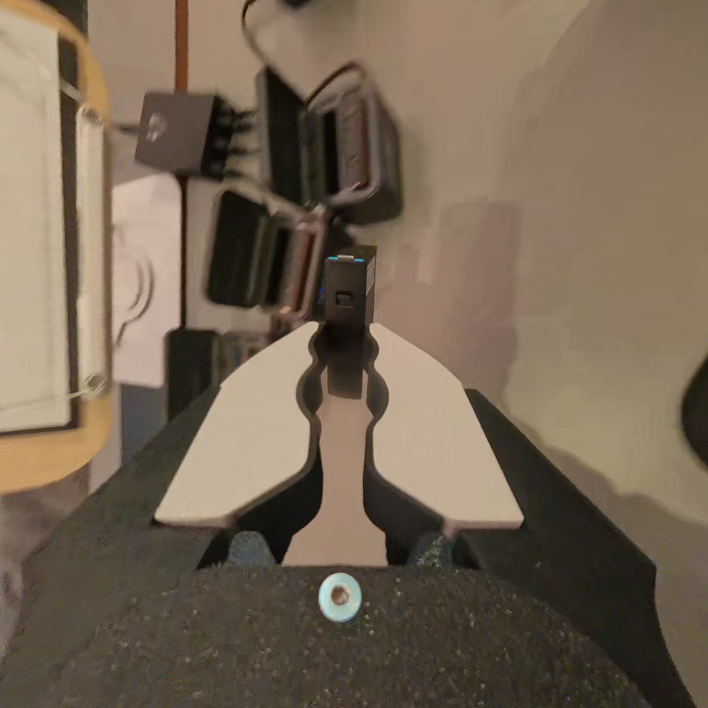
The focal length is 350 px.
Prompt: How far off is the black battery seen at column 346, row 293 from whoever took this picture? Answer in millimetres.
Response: roughly 121 mm

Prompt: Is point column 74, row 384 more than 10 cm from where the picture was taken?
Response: yes

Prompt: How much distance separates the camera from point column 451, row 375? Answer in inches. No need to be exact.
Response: roughly 4 in

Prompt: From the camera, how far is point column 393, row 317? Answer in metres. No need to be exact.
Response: roughly 0.27 m

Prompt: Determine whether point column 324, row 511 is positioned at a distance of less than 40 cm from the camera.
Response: yes

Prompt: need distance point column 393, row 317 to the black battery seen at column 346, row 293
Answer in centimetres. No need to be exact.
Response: roughly 15 cm

